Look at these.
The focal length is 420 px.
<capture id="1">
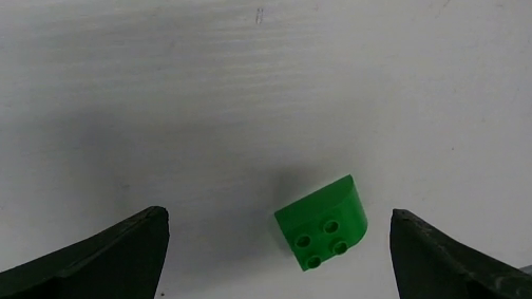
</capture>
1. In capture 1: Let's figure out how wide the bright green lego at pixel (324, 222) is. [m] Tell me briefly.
Roughly 0.047m.
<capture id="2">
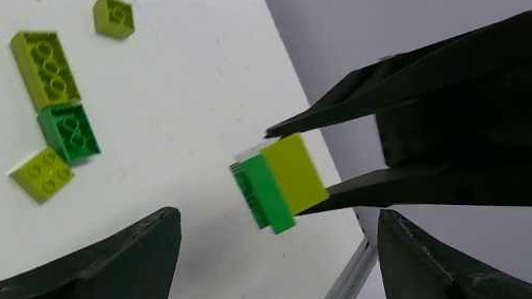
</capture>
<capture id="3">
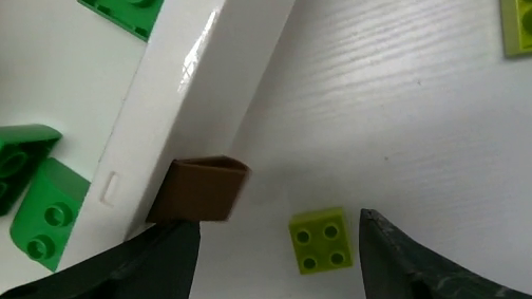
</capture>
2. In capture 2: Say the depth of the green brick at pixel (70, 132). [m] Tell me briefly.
0.355m or so.
